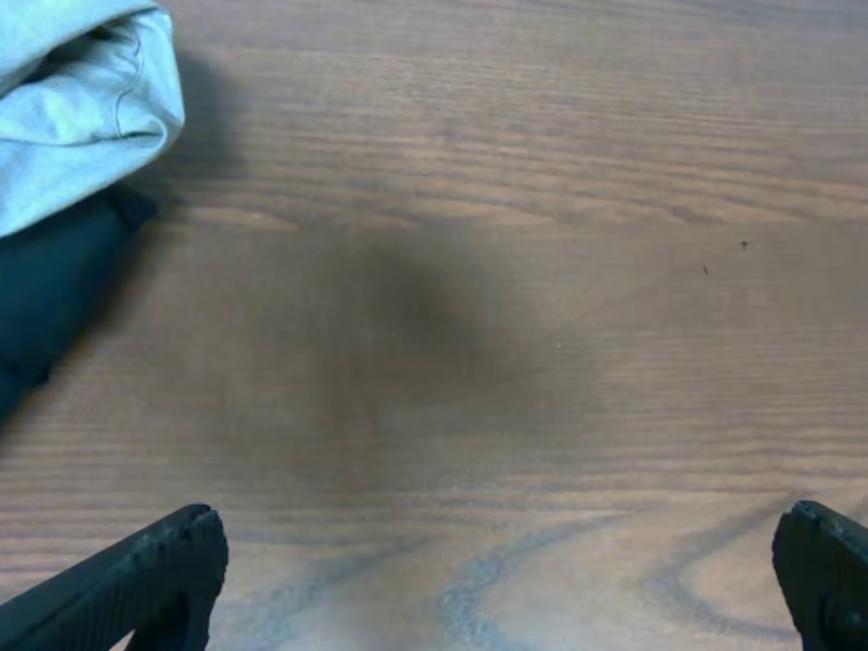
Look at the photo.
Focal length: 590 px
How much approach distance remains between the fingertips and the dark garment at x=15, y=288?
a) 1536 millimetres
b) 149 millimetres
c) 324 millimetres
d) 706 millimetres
b
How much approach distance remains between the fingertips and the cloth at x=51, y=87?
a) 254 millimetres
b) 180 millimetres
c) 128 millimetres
b
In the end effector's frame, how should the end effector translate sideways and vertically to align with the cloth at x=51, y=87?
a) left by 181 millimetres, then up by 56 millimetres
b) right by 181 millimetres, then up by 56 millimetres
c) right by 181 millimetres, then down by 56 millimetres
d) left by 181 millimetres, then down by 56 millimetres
a
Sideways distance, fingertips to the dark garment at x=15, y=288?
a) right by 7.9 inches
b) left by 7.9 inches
b
